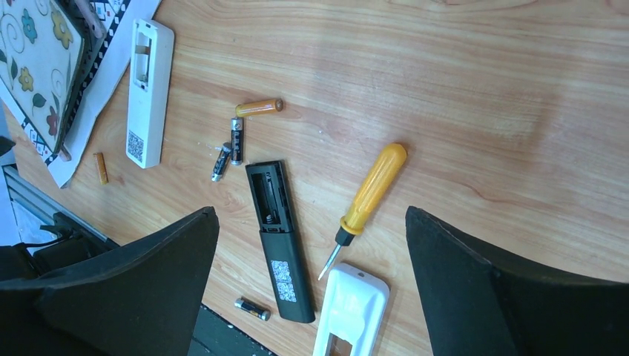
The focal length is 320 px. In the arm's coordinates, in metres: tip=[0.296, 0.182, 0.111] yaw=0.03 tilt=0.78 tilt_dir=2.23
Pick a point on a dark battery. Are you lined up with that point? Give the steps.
Dark battery: at (236, 122)
Where the gripper would land if lowered vertically: (367, 172)
Gap right in the image ≈ -0.121 m
Gap up in the image ≈ 0.029 m
Image right, in the arm's axes = (cos(yaw), sin(yaw)) = (cos(0.03), sin(0.03)) = (1.000, 0.030)
Image up, in the arm's axes = (-sin(yaw), cos(yaw)) = (-0.030, 1.000)
Move = gap right · image right + gap up · image up = -0.121 · (1.000, 0.030) + 0.029 · (-0.030, 1.000) = (-0.122, 0.025) m
Target = tip + move = (0.296, 0.182) + (-0.122, 0.025) = (0.174, 0.207) m
Distance to move = √((-0.122)² + 0.025²) = 0.125 m
Lined up (within 0.02 m)? 0.125 ≥ 0.02, so no
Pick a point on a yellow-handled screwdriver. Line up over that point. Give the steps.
Yellow-handled screwdriver: at (392, 157)
Where the gripper would land if lowered vertically: (367, 172)
Gap right in the image ≈ 0.017 m
Gap up in the image ≈ 0.012 m
Image right, in the arm's axes = (cos(yaw), sin(yaw)) = (cos(0.03), sin(0.03)) = (1.000, 0.030)
Image up, in the arm's axes = (-sin(yaw), cos(yaw)) = (-0.030, 1.000)
Move = gap right · image right + gap up · image up = 0.017 · (1.000, 0.030) + 0.012 · (-0.030, 1.000) = (0.017, 0.013) m
Target = tip + move = (0.296, 0.182) + (0.017, 0.013) = (0.313, 0.195) m
Distance to move = √(0.017² + 0.013²) = 0.021 m
Lined up before the move (within 0.02 m)? 0.021 ≥ 0.02, so no
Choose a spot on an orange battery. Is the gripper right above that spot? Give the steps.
Orange battery: at (267, 107)
Where the gripper would land if lowered vertically: (367, 172)
Gap right in the image ≈ -0.086 m
Gap up in the image ≈ 0.042 m
Image right, in the arm's axes = (cos(yaw), sin(yaw)) = (cos(0.03), sin(0.03)) = (1.000, 0.030)
Image up, in the arm's axes = (-sin(yaw), cos(yaw)) = (-0.030, 1.000)
Move = gap right · image right + gap up · image up = -0.086 · (1.000, 0.030) + 0.042 · (-0.030, 1.000) = (-0.087, 0.039) m
Target = tip + move = (0.296, 0.182) + (-0.087, 0.039) = (0.209, 0.221) m
Distance to move = √((-0.087)² + 0.039²) = 0.095 m
Lined up (within 0.02 m)? 0.095 ≥ 0.02, so no
